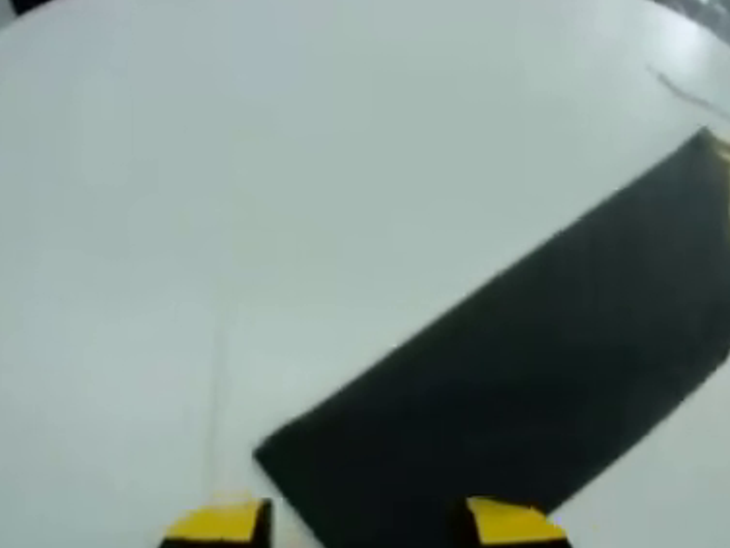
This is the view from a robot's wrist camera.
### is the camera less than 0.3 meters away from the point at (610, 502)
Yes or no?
yes

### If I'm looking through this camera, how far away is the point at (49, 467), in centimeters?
I'd say 12.8 centimeters.

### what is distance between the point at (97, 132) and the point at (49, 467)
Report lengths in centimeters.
~23.6 centimeters

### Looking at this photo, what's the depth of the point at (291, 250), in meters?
0.192 meters from the camera.

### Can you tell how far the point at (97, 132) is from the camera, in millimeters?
About 251 millimeters from the camera.

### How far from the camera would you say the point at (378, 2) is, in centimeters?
38.0 centimeters or so.

